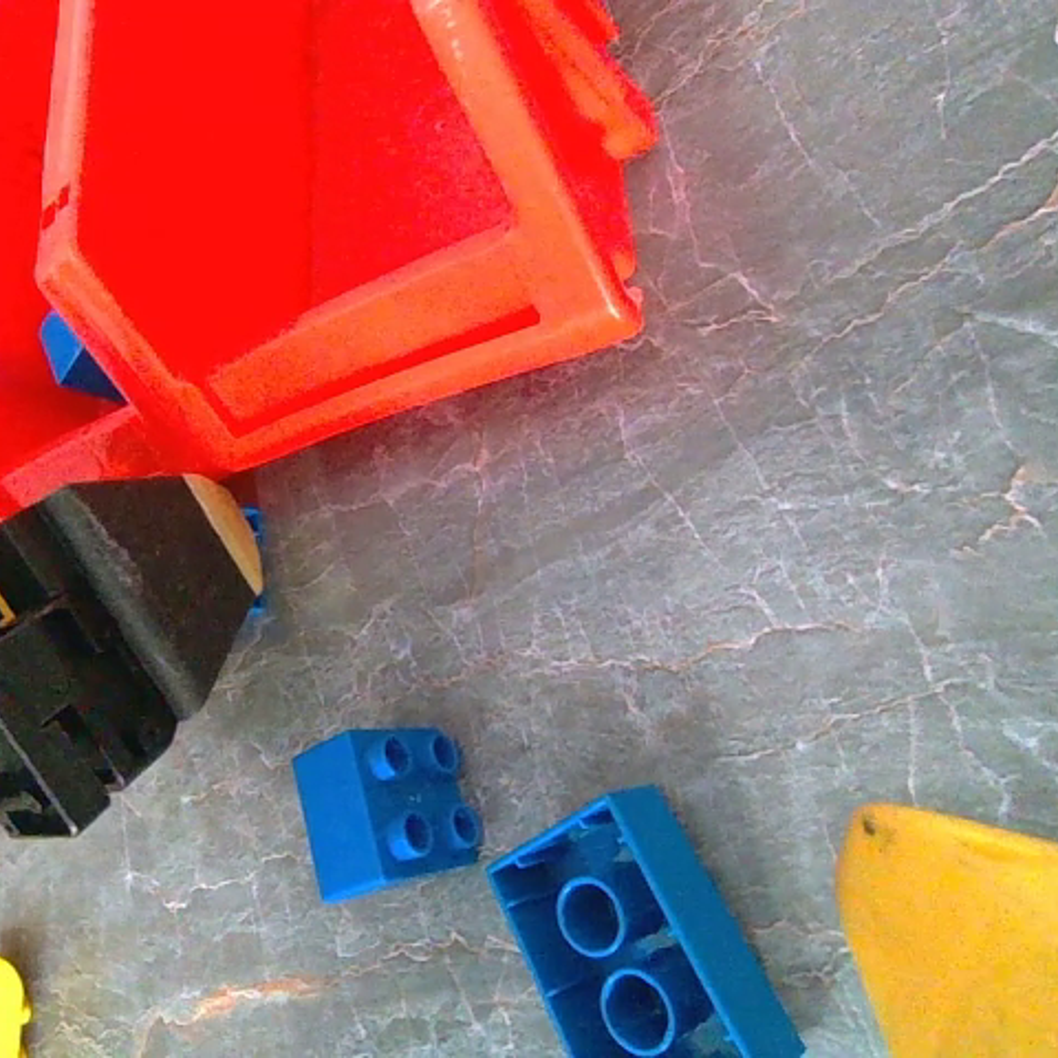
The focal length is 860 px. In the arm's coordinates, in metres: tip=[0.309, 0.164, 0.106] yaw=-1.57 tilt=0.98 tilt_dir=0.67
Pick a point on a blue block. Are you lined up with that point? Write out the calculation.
Blue block: pixel (646, 970)
Spot straight below the gripper: (739, 804)
Gap right in the picture ~ -0.010 m
Gap up in the picture ~ -0.026 m
Picture right, in the arm's axes = (cos(yaw), sin(yaw)) = (cos(-1.57), sin(-1.57)) = (0.001, -1.000)
Picture up, in the arm's axes = (-sin(yaw), cos(yaw)) = (1.000, 0.001)
Move = gap right * picture right + gap up * picture up = -0.010 * (0.001, -1.000) + (-0.026) * (1.000, 0.001) = (-0.026, 0.010) m
Goal = tip + move = (0.309, 0.164) + (-0.026, 0.010) = (0.283, 0.174) m
Distance to move = sqrt((-0.026)**2 + 0.010**2) = 0.028 m
Lined up (within 0.02 m)? 0.028 >= 0.02, so no
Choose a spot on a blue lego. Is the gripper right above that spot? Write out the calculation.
Blue lego: pixel (73, 369)
Spot straight below the gripper: (739, 804)
Gap right in the picture ~ -0.195 m
Gap up in the picture ~ 0.133 m
Picture right, in the arm's axes = (cos(yaw), sin(yaw)) = (cos(-1.57), sin(-1.57)) = (0.001, -1.000)
Picture up, in the arm's axes = (-sin(yaw), cos(yaw)) = (1.000, 0.001)
Move = gap right * picture right + gap up * picture up = -0.195 * (0.001, -1.000) + 0.133 * (1.000, 0.001) = (0.133, 0.195) m
Goal = tip + move = (0.309, 0.164) + (0.133, 0.195) = (0.442, 0.359) m
Distance to move = sqrt(0.133**2 + 0.195**2) = 0.236 m
Lined up (within 0.02 m)? 0.236 >= 0.02, so no
